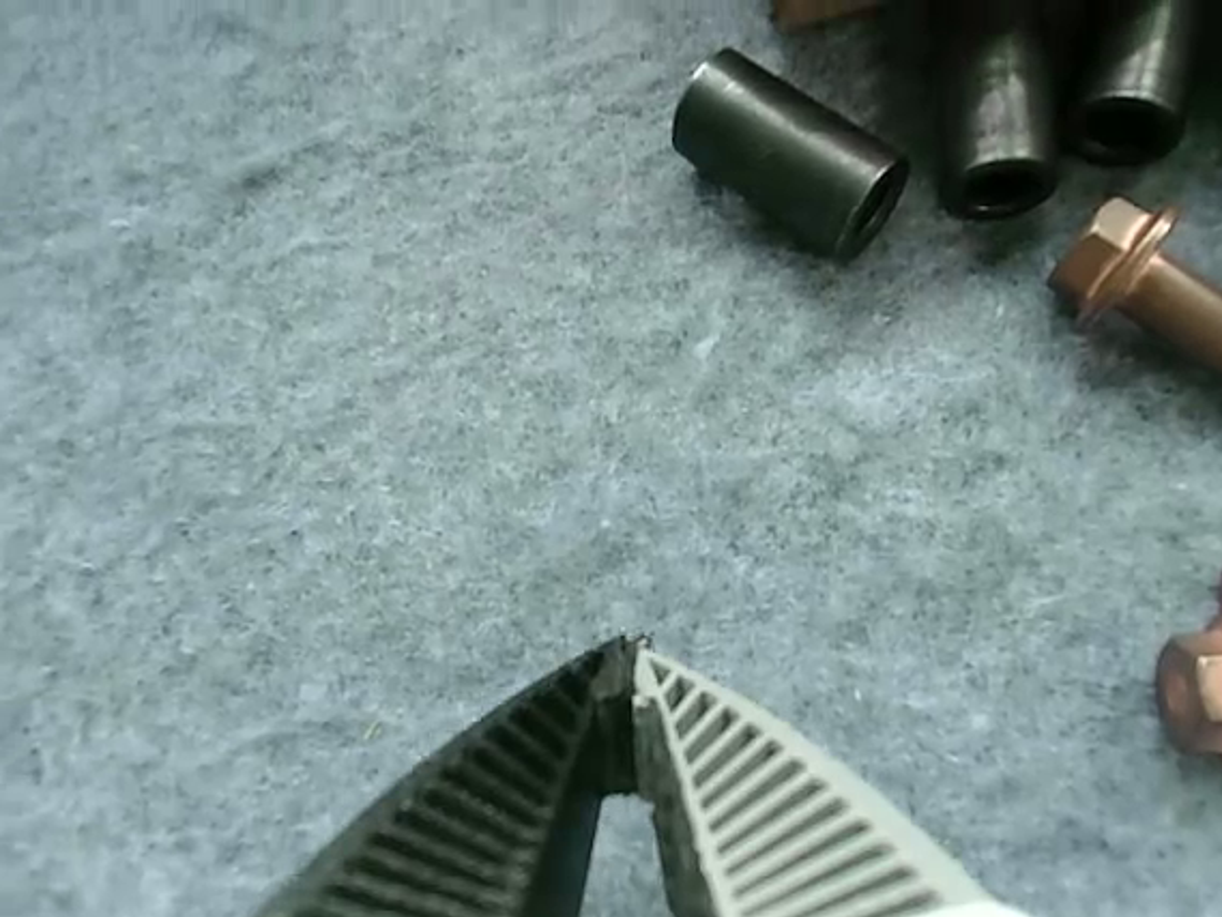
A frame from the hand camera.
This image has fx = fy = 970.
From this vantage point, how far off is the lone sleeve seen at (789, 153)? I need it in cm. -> 14.5 centimeters.
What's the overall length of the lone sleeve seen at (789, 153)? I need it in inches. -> 1.5 inches.
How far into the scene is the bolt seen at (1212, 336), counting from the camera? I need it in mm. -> 136 millimeters.
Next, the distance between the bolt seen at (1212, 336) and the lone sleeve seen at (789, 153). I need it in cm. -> 6.6 centimeters.
